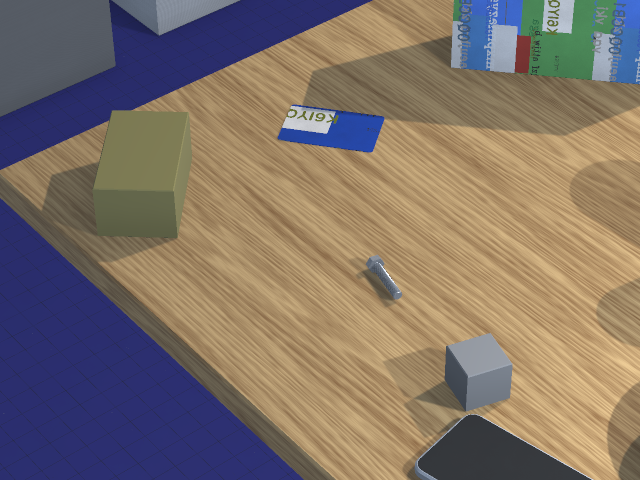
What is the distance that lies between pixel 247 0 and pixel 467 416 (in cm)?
227.1

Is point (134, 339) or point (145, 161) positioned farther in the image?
point (134, 339)

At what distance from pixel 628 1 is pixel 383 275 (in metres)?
0.362

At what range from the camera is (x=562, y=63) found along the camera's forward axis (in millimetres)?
1637

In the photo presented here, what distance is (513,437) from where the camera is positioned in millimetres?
1292

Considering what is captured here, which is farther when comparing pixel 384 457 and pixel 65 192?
pixel 65 192

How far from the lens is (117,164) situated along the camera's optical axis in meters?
1.474

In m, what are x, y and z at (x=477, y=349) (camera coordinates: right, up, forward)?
(0.116, -0.081, 1.321)

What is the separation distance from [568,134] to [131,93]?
5.811 ft

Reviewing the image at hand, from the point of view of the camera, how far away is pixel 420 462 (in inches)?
50.16

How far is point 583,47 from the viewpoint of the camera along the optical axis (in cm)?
162.2

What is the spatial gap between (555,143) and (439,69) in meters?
0.149

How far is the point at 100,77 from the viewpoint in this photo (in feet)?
10.802

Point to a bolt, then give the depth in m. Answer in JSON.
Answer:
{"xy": [383, 275], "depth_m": 1.427}

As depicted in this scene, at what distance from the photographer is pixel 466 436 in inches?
50.90

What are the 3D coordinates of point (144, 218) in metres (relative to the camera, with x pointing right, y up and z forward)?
(-0.143, 0.018, 1.466)

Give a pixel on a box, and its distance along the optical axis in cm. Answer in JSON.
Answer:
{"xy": [143, 174], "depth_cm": 146.3}

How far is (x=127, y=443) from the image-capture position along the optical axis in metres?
2.589

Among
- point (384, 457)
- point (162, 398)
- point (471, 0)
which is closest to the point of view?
point (384, 457)
